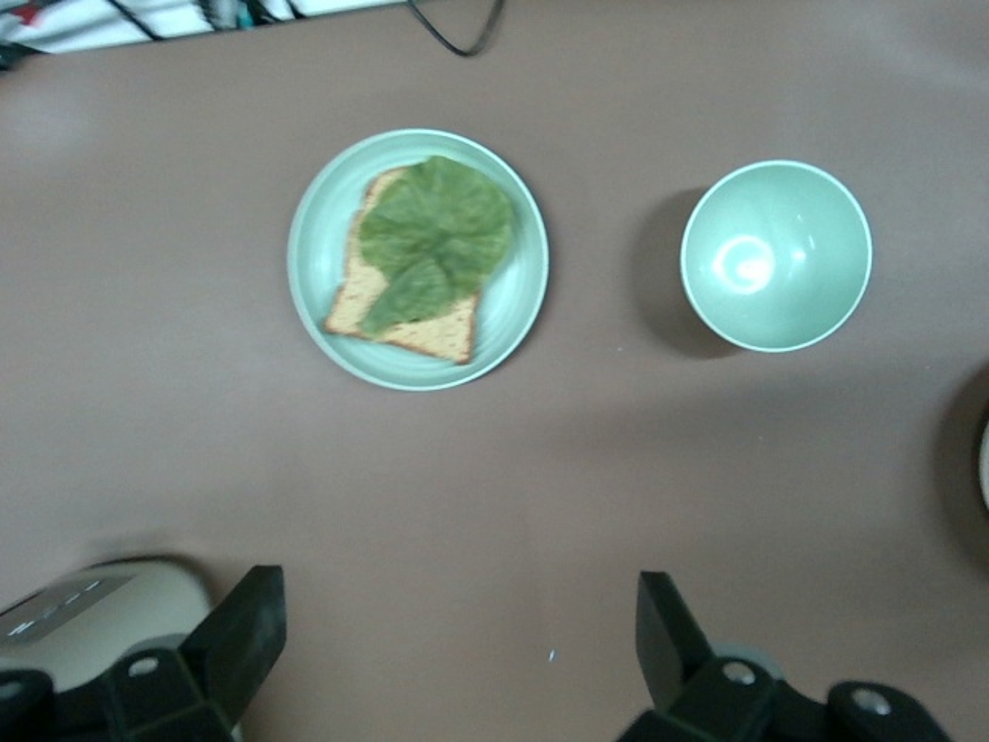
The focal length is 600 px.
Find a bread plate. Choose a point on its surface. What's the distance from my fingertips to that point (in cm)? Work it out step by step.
Where the fingertips would meet: at (461, 604), depth ≈ 16.4 cm
Bread plate: at (513, 294), depth ≈ 47.0 cm
Forward = object depth - fingertip depth = 47.0 - 16.4 = 30.6 cm
Right of the fingertips ≈ 2.2 cm
Down from the fingertips ≈ -12.7 cm
Straight-line distance = √(forward² + right² + down²) = √(30.6² + 2.2² + (-12.7)²) = 33.2 cm
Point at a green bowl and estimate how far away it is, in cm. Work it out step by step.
Position in the image: (778, 243)
Opposite edges: (776, 161), (776, 351)
Apparent span = 351 - 161 = 190 px
Physical span ≈ 13.4 cm
Distance from the camera = focal length × physical span / apparent span = 600 × 13.4 / 190 = 42.3 cm
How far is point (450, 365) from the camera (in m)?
0.475
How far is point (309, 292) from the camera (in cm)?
46.9
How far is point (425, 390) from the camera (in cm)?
48.9
